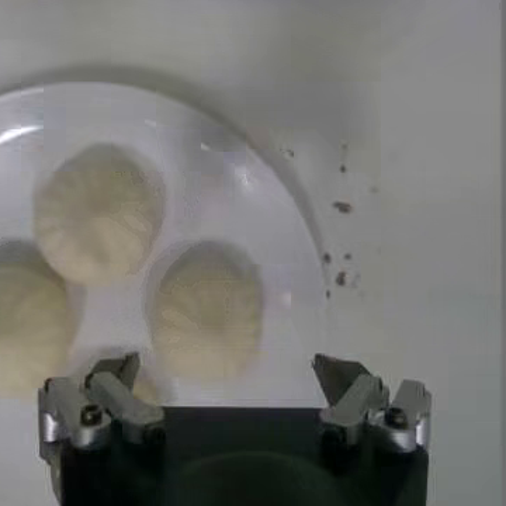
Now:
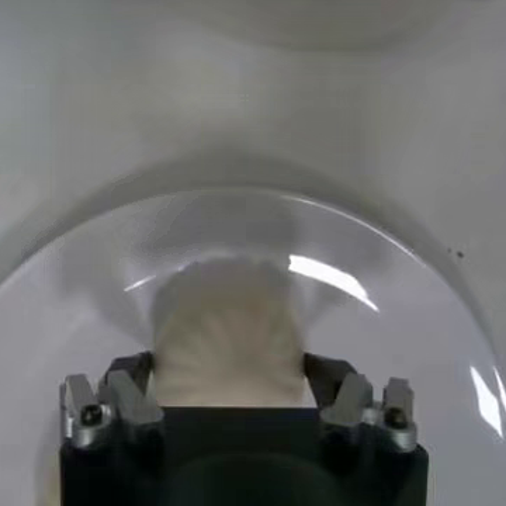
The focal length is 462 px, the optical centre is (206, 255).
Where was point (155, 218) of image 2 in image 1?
[36, 106]
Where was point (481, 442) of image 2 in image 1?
[298, 291]
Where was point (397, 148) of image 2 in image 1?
[240, 67]
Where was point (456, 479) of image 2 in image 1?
[282, 322]
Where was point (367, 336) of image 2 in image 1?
[211, 209]
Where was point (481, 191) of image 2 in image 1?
[307, 104]
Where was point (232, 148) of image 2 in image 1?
[106, 61]
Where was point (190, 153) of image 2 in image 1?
[71, 64]
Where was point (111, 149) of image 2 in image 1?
[6, 57]
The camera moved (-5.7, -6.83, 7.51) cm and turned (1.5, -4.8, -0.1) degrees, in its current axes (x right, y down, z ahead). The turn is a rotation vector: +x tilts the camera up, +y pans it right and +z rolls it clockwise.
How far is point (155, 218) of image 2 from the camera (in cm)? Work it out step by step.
In image 1: (36, 106)
Lens distortion: small
Corrected for the turn = (36, 106) rotated by (-1.5, 4.8, 0.1) degrees = (80, 123)
Shift in y = 123 - 218 = -95 px
Pixels from centre = 123 - 255 = -132 px
Depth = (focal length × move down - pixels from centre × move ahead) / shift = (462 × (-6.83) - (-132) × 7.51) / (-95) = (-3155.46 - (-991.32)) / (-95) = -2164.14 / (-95) = 22.8 cm
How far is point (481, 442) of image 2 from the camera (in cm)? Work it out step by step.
In image 1: (298, 291)
Lens distortion: small
Corrected for the turn = (298, 291) rotated by (-1.5, 4.8, 0.1) degrees = (339, 304)
Shift in x = 339 - 481 = -142 px
Pixels from centre = 339 - 206 = 133 px
Depth = (focal length × move right - pixels from centre × move ahead) / shift = (462 × (-5.7) - 133 × 7.51) / (-142) = (-2633.4 - 998.83) / (-142) = -3632.23 / (-142) = 25.6 cm
